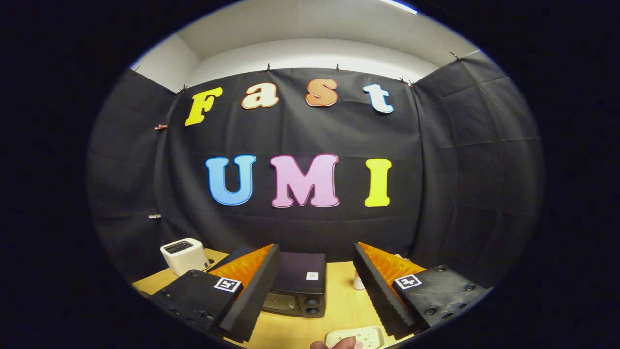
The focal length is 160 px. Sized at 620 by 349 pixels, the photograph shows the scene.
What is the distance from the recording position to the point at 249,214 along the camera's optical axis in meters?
0.814

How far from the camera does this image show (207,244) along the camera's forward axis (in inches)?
31.27

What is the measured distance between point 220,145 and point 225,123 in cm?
16.2

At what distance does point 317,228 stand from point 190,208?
828 millimetres

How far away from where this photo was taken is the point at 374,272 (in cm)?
8.4

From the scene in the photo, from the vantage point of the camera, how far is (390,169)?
2.758 feet

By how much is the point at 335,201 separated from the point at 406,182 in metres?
0.457

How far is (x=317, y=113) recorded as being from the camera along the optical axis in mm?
834

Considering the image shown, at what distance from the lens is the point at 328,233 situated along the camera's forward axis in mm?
824

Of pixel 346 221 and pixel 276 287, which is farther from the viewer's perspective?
pixel 346 221

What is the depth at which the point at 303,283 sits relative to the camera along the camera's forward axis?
1.012 feet

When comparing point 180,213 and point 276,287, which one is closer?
point 276,287

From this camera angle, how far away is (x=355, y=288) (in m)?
0.452

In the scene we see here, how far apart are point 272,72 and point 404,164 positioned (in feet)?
3.652

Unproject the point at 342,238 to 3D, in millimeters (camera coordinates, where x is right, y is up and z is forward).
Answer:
(158, -371, 826)

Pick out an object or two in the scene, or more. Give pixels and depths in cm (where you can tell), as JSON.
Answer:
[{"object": "wooden counter", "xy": [339, 309]}, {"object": "black toaster oven", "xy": [298, 284], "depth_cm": 30.6}, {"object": "white slot toaster", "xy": [184, 256]}]

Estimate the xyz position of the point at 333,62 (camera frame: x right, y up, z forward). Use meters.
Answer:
(0.140, 1.024, 0.862)
